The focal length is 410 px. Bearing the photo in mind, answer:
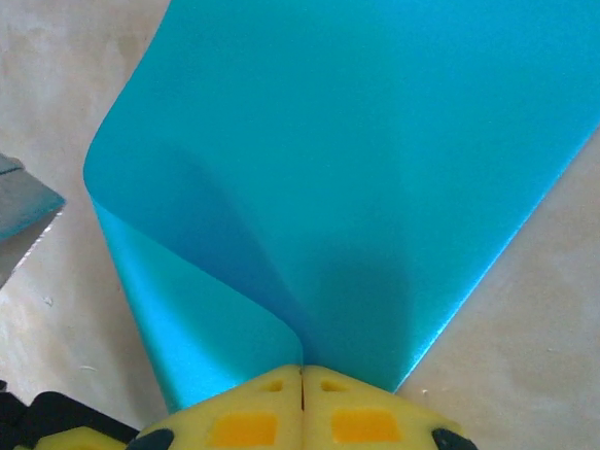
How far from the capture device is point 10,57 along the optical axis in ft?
0.508

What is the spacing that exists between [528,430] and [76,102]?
5.99 inches

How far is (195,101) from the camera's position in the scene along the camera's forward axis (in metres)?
0.105

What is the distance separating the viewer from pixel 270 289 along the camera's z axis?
0.096m

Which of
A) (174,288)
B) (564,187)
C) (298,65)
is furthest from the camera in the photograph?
(174,288)

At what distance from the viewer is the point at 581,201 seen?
0.063m

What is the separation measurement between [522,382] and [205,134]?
8.8cm

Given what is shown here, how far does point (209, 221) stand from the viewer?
0.105 m

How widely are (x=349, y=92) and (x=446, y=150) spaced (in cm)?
2.3

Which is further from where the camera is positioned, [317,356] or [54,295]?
[54,295]

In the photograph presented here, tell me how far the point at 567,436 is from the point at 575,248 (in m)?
0.032

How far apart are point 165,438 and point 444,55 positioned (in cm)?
7.8

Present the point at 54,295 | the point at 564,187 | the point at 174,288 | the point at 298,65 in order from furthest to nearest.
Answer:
the point at 54,295
the point at 174,288
the point at 298,65
the point at 564,187

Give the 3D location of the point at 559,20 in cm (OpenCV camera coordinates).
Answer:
(3.9, -3.1, 6.2)

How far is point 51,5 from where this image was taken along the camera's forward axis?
13.7cm

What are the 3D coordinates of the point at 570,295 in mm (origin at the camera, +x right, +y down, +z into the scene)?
(44, 11, 65)

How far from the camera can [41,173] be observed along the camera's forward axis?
0.150 metres

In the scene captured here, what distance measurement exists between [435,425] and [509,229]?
3.5 cm

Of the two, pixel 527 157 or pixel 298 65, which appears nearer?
pixel 527 157

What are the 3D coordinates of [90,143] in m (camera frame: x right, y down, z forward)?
(-0.069, -0.027, 0.132)

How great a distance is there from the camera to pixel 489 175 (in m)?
0.069

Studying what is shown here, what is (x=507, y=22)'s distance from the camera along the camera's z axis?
0.065 m

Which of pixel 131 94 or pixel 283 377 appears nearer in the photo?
pixel 283 377
